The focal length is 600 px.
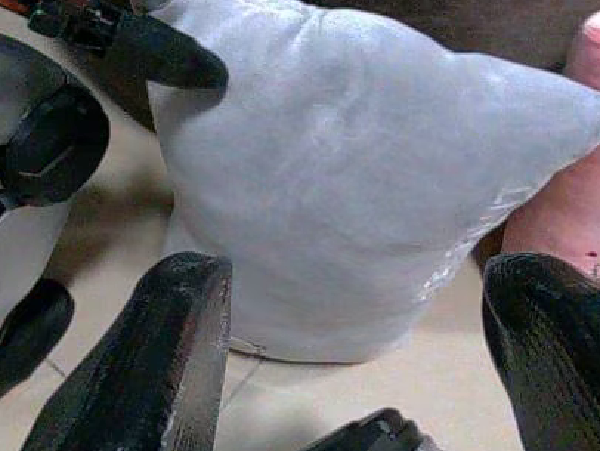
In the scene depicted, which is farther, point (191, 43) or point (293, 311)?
point (293, 311)

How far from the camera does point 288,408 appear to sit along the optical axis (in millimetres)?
593

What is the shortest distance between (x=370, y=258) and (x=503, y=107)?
132 millimetres

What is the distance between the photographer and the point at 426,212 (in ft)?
1.160

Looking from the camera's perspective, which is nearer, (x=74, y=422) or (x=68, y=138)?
(x=74, y=422)

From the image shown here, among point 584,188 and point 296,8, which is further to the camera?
point 584,188

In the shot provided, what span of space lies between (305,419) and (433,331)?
0.522ft

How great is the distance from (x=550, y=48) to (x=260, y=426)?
423 millimetres

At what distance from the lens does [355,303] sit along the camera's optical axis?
452 mm

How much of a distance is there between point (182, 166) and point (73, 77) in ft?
0.368

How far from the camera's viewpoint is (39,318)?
0.602 m

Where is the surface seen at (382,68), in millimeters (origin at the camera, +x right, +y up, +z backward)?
(42, 81, -309)

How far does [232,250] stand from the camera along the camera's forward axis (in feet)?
1.359

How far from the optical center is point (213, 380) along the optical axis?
8.9 centimetres

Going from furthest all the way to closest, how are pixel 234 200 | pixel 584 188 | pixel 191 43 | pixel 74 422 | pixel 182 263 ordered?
pixel 584 188 > pixel 234 200 > pixel 191 43 > pixel 182 263 > pixel 74 422

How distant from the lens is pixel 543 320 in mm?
79

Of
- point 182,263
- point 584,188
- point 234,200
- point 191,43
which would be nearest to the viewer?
point 182,263

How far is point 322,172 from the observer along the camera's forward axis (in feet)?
1.145

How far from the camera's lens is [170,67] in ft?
0.931

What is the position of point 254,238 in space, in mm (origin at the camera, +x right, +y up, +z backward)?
(-30, -9, -399)

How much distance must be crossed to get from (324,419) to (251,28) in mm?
405

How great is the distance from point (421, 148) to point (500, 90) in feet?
0.165

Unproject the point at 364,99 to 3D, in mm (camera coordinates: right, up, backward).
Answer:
(34, 67, -318)
